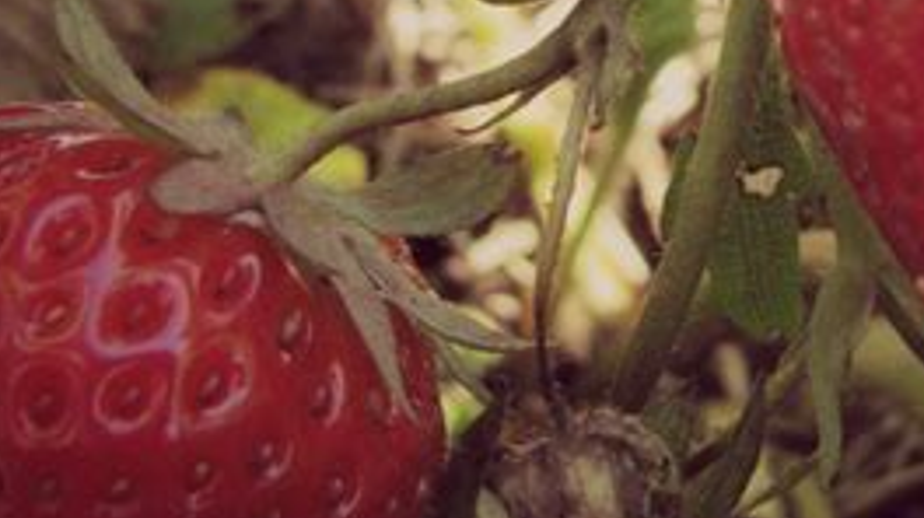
1. Estimate depth: the spot at x=110, y=460. Give it in meters.
0.144
2. Tell me the distance between the spot at x=267, y=463 and the strawberry calyx located at x=295, y=208. Give it in meters.
0.013
3. Let me know the depth of the spot at x=267, y=463. Give it in meters.
0.146
